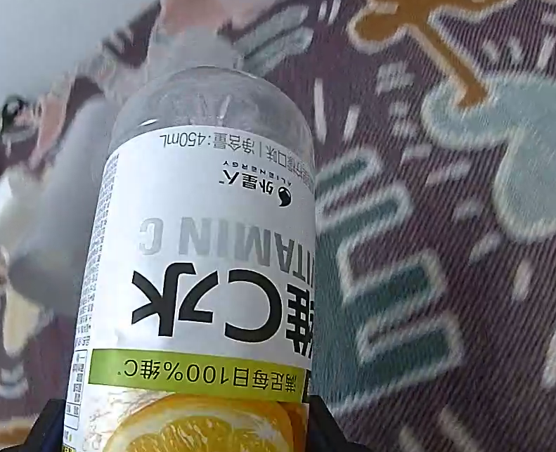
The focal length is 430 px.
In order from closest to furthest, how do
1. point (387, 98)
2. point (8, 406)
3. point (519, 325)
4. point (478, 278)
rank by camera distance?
point (519, 325)
point (478, 278)
point (387, 98)
point (8, 406)

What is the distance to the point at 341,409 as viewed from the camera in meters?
0.182

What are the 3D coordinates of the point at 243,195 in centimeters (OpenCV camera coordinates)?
(-0.8, -0.7, 9.7)

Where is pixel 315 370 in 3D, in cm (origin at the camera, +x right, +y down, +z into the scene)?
(2.0, 6.7, 19.7)

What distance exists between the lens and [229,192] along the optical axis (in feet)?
0.313

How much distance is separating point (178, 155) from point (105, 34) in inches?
70.13

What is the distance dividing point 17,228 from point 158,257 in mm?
340

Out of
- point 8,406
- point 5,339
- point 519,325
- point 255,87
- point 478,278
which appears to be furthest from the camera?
point 5,339

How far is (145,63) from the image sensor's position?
1.423 feet

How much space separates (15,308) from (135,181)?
0.341 meters

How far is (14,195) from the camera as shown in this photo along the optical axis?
1.117 ft

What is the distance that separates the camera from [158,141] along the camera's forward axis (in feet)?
0.334

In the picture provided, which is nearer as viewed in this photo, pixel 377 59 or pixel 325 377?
pixel 325 377

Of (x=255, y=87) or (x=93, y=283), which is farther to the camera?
(x=255, y=87)

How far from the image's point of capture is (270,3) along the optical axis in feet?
1.210

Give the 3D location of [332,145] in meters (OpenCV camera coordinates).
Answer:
(0.034, -0.049, 0.260)

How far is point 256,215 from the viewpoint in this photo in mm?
97

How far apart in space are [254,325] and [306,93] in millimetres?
235

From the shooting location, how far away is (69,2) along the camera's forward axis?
4.595 ft

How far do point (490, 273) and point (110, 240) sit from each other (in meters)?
0.161

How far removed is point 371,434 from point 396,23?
0.869 ft

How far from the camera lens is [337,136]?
0.261 m

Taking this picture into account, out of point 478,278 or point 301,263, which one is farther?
point 478,278
